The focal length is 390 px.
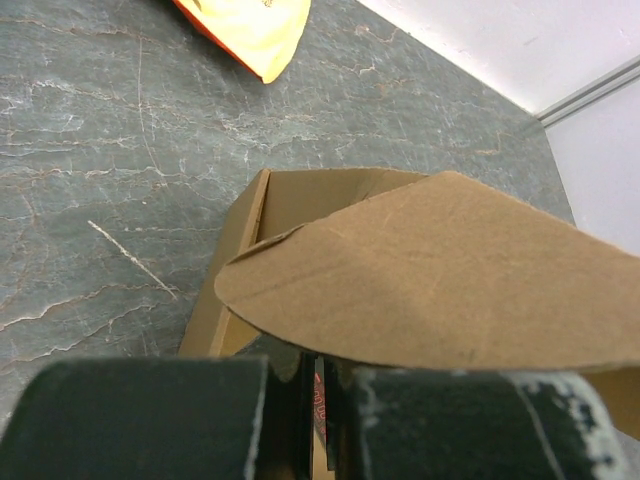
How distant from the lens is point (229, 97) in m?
0.329

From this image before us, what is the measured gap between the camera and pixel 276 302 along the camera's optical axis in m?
0.083

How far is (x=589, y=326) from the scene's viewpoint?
0.197 feet

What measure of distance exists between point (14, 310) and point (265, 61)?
0.800ft

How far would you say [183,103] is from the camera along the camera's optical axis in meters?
0.300

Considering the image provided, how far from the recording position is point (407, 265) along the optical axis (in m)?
0.082

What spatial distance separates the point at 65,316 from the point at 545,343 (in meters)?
0.233

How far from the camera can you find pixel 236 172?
1.011ft

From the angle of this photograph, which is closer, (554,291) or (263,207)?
(554,291)

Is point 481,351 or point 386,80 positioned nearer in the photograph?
point 481,351

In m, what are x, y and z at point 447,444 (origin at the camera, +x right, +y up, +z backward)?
(0.009, -0.016, -0.030)

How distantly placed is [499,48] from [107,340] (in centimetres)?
70.3

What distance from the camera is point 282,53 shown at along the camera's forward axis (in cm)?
33.5

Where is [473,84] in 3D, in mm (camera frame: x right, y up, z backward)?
(245, 260, -648)

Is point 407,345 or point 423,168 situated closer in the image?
point 407,345

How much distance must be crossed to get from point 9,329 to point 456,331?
224 millimetres

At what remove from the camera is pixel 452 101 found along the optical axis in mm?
578

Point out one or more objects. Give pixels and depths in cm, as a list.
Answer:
- lid (430, 271): 7.9 cm
